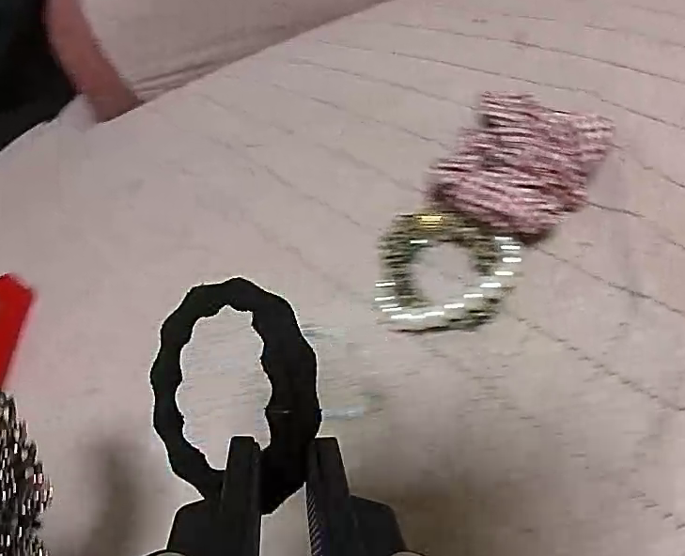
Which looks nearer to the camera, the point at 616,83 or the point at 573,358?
the point at 573,358

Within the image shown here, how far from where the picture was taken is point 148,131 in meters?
0.53

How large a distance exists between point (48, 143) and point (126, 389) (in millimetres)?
480

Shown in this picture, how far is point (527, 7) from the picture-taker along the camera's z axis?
0.38 meters

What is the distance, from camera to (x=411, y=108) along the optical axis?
35.9 cm

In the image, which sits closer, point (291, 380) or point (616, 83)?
point (291, 380)

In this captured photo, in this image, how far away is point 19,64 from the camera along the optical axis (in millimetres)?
650

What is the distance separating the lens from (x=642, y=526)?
6.31 inches

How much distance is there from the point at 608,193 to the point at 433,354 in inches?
4.46

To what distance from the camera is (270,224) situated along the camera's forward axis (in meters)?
0.35

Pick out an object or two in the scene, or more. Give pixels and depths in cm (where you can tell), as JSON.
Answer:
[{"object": "plaid scrunchie", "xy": [521, 163], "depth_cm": 24.9}, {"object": "black wavy hair ring", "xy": [234, 389]}]

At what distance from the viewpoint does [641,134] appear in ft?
0.86

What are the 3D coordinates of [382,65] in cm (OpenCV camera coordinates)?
(3.2, -15.7, 40.7)

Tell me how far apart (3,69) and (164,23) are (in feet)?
0.93

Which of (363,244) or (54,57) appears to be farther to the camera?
(54,57)

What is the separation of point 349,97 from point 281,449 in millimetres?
325

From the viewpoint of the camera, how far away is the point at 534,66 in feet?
1.09

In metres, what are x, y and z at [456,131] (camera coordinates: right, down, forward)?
(0.067, -0.085, 0.326)
